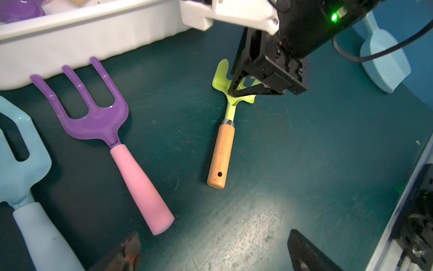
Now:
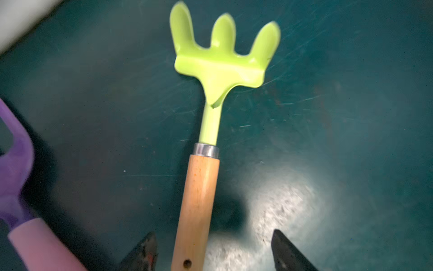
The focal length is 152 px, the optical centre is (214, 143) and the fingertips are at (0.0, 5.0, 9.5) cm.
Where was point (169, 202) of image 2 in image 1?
[204, 152]
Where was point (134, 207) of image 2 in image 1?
[183, 152]
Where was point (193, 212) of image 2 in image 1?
[223, 149]
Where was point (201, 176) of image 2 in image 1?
[227, 133]
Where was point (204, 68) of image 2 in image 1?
[227, 88]
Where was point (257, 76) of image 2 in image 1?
[251, 98]
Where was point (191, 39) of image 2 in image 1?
[225, 75]
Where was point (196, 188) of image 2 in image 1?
[225, 138]
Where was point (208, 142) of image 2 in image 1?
[230, 119]
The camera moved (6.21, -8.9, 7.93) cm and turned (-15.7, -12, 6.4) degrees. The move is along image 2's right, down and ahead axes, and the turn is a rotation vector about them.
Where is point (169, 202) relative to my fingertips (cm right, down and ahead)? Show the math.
Match in image 1: (204, 152)
Lens distortion: small
Corrected for the turn = (204, 152) rotated by (15.7, 12, -6.4) degrees = (235, 109)
Parallax in y = 109 − 202 = -93 px
Pixels from centre = 109 − 143 = -34 px
Depth = (focal length × move down − pixels from centre × move ahead) ÷ parallax = (152 × (-8.9) − (-34) × 7.93) ÷ (-93) = (-1352.8 − (-269.62)) ÷ (-93) = -1083.18 ÷ (-93) = 11.6 cm
Right of the camera ≈ -3.4 cm
Down from the camera ≈ 4.2 cm
From the fingertips = (right, down, depth) − fingertips = (-3.4, 4.2, 11.6) − (0.0, 5.0, 9.5) = (-3.4, -0.8, 2.1) cm
Between the fingers? no
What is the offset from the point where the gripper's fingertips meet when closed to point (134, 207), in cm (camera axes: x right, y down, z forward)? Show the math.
Match in image 1: (183, 152)
Lens distortion: small
Corrected for the turn = (183, 152) rotated by (15.7, 12, -6.4) degrees = (214, 112)
Parallax in y = 112 − 207 = -95 px
Pixels from centre = 112 − 143 = -31 px
Depth = (focal length × move down − pixels from centre × move ahead) ÷ parallax = (152 × (-8.9) − (-31) × 7.93) ÷ (-95) = (-1352.8 − (-245.83)) ÷ (-95) = -1106.97 ÷ (-95) = 11.7 cm
Right of the camera ≈ -6.2 cm
Down from the camera ≈ 4.6 cm
From the fingertips = (right, down, depth) − fingertips = (-6.2, 4.6, 11.7) − (0.0, 5.0, 9.5) = (-6.2, -0.4, 2.2) cm
Between the fingers? no
